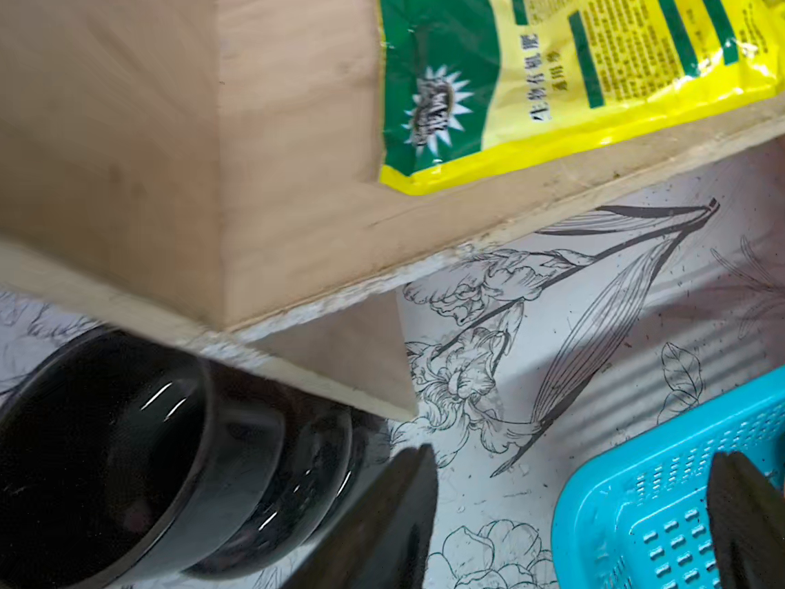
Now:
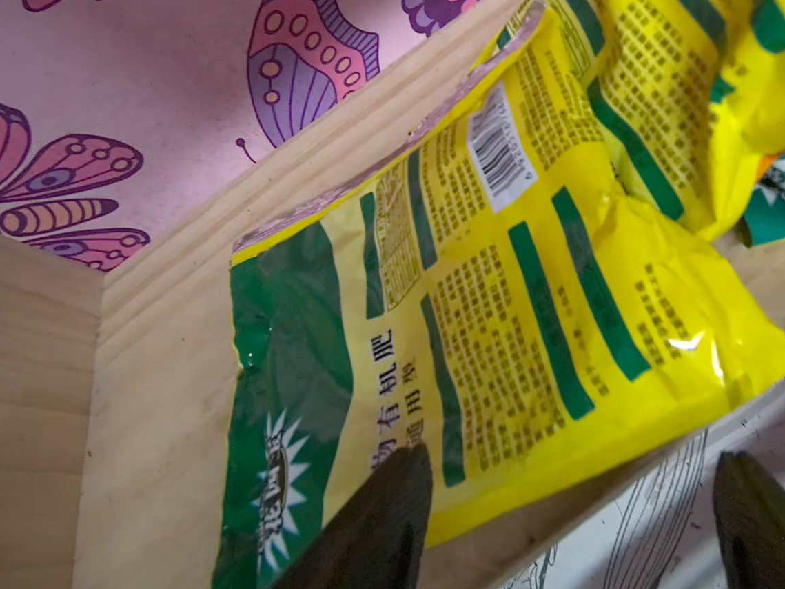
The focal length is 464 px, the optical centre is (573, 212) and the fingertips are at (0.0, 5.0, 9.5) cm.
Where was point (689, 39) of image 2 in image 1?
out of view
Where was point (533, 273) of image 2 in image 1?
[667, 3]
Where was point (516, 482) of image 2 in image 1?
[640, 111]
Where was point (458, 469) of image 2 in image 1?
[599, 100]
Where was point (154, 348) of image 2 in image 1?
[280, 26]
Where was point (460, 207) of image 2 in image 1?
out of view
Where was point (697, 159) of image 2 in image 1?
out of view
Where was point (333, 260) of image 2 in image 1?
out of view
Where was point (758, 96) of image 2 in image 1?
out of view
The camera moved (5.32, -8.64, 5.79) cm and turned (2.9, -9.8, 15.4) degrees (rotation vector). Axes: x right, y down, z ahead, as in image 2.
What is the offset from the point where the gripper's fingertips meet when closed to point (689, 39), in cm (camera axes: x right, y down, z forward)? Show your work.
In image 1: out of view, so can't triangulate
Depth ≈ 9.5 cm
Right of the camera ≈ 2.4 cm
Down from the camera ≈ -3.3 cm
Offset = (right, down, depth) − fingertips = (2.4, -3.3, 9.5) − (0.0, 5.0, 9.5) = (2.4, -8.3, 0.0) cm
Between the fingers? no
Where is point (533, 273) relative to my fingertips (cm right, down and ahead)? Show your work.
In image 1: (667, 3)
Lens distortion: small
Without the rotation = (667, 3) rotated by (-2.9, 9.8, -15.4) degrees = (691, -5)
Parallax in y = -5 − 273 = -278 px
Pixels from centre = -5 − 212 = -217 px
Depth = (focal length × move down − pixels from centre × move ahead) / parallax = (464 × (-8.64) − (-217) × 5.79) / (-278) = (-4008.96 − (-1256.43)) / (-278) = -2752.53 / (-278) = 9.9 cm
Right of the camera = (x − centre x) × depth / focal length = (533 − 573) × 9.9 / 464 = -0.9 cm
Down from the camera = (y − centre y) × depth / focal length = (273 − 212) × 9.9 / 464 = 1.3 cm
Offset = (right, down, depth) − fingertips = (-0.9, 1.3, 9.9) − (0.0, 5.0, 9.5) = (-0.9, -3.7, 0.4) cm
Between the fingers? no
